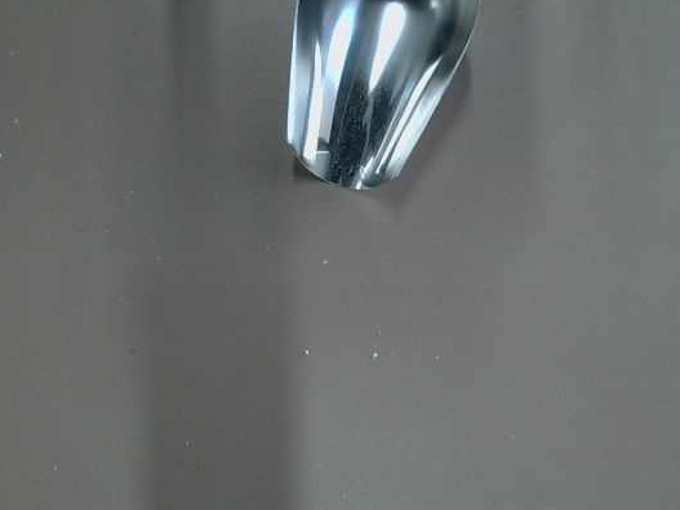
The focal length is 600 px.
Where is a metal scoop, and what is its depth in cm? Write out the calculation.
Location: (383, 27)
Endpoints: (291, 62), (452, 74)
Apparent size = √((452 − 291)² + (74 − 62)²) = 161 px
Real size ≈ 9.0 cm
Distance = focal length × real size / apparent size = 600 × 9.0 / 161 = 33.5 cm
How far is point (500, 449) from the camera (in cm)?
35.2
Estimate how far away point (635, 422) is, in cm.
34.8
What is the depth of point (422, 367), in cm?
35.5
